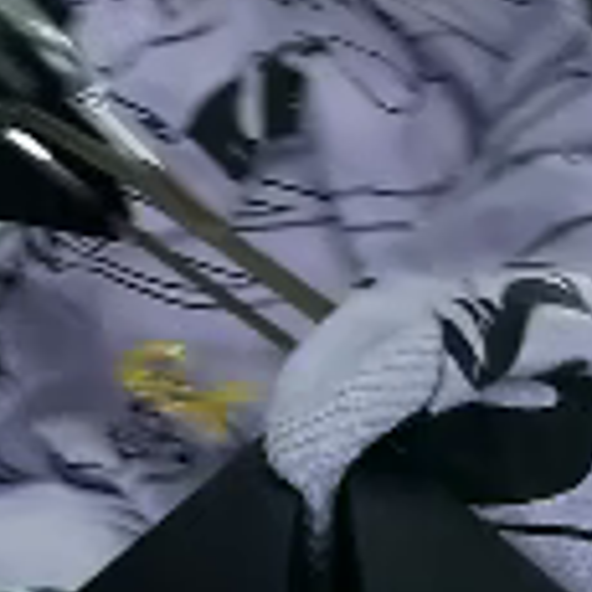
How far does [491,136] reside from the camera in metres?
0.437

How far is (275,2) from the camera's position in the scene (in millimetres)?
468

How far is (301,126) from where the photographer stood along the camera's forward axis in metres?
0.461

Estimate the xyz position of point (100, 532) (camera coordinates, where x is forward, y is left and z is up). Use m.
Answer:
(0.475, 0.079, -0.095)

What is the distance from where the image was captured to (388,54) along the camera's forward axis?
0.457m

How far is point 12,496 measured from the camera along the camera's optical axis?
469 millimetres

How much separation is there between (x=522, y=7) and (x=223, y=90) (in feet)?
0.388

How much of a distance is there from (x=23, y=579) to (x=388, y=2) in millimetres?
277

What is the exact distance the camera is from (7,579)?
0.489 m

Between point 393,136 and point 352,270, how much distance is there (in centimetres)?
5.6

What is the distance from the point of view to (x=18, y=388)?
48.6 centimetres

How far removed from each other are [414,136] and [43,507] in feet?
0.683

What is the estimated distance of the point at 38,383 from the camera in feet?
1.609

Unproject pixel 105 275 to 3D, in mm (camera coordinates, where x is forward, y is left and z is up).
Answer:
(500, 80, 9)

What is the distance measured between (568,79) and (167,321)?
0.629 feet

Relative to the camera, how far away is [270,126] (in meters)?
0.461

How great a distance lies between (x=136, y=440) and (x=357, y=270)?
0.112 meters

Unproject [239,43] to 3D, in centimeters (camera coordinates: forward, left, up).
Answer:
(46.5, 2.2, 9.9)
